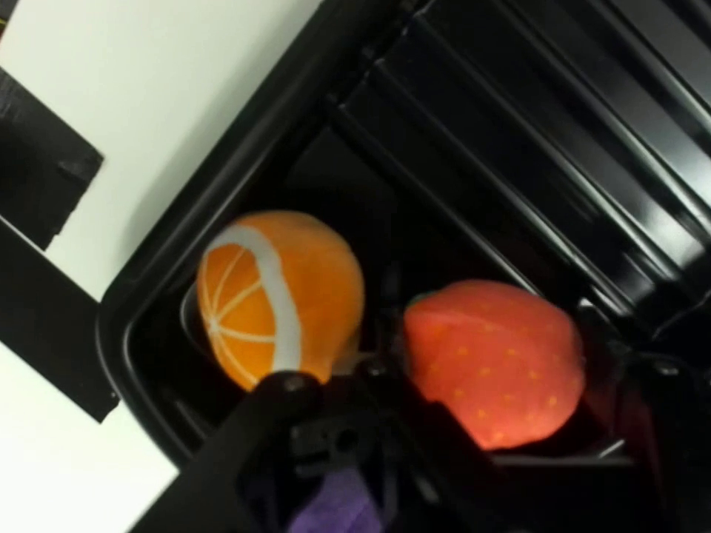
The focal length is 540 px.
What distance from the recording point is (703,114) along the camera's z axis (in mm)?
144

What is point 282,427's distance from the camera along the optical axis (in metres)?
0.104

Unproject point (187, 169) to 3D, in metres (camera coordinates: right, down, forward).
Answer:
(-0.057, -0.033, 0.189)

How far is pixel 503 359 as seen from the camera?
0.144m

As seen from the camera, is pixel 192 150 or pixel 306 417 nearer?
pixel 306 417

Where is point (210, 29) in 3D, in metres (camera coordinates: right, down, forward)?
(-0.045, -0.073, 0.171)

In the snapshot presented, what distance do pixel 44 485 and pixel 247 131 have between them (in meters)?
0.212

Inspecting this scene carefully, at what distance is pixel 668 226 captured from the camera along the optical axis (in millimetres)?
156

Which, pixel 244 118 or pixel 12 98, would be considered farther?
pixel 12 98

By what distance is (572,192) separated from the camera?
0.159 metres

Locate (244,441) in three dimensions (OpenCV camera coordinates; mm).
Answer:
(-20, 32, 100)

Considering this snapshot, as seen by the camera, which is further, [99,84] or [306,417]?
[99,84]

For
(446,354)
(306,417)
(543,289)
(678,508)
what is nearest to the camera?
(678,508)

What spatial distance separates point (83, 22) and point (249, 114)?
7.6 cm

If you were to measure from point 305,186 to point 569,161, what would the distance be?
8.2 centimetres

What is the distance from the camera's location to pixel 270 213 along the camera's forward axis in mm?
157

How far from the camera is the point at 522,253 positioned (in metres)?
0.169

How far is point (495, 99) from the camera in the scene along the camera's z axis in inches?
6.09

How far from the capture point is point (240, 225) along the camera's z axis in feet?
0.509

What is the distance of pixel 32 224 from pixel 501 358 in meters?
0.178

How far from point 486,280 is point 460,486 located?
0.337 ft

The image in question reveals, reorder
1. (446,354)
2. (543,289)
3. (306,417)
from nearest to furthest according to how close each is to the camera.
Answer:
(306,417) < (446,354) < (543,289)

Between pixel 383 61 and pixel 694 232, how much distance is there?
0.341 ft
